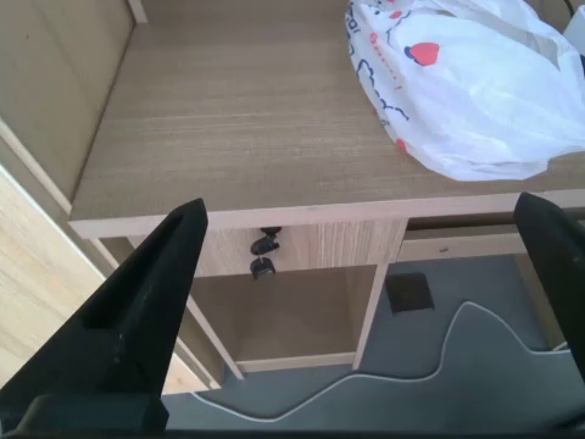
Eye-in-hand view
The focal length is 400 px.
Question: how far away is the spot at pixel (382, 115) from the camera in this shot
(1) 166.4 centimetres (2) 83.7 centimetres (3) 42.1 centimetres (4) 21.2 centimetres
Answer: 3

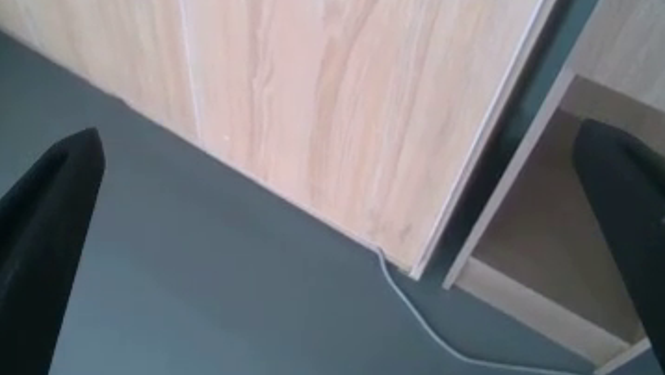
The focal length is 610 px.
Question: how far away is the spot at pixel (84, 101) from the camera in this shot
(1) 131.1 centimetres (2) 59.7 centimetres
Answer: 1

